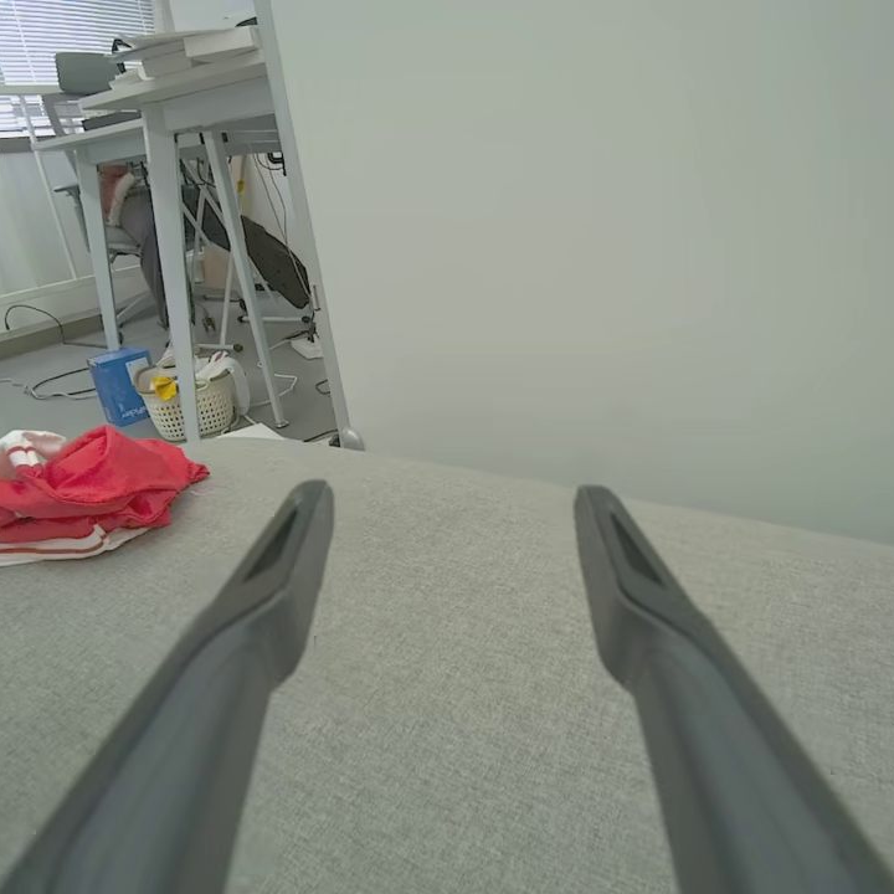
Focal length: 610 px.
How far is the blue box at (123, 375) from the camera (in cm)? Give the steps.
Real size ≈ 18.9 cm
Edges: (115, 350), (138, 420)
Apparent size = √((138 − 115)² + (420 − 350)²) = 74 px
Distance = focal length × real size / apparent size = 610 × 18.9 / 74 = 155.8 cm
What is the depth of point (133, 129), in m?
1.296
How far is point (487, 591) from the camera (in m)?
0.326
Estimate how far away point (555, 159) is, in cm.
53.4
